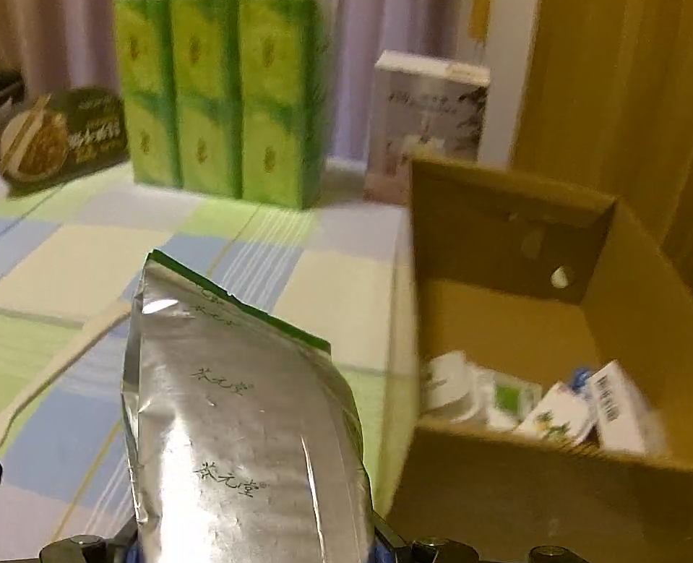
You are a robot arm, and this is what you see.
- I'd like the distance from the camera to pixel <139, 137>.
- 65 centimeters
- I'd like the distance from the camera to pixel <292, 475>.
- 11 centimeters
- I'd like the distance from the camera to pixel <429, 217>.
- 51 centimeters
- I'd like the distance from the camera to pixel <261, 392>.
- 13 centimeters
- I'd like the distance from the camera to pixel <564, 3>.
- 65 centimeters
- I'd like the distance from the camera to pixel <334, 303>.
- 50 centimeters
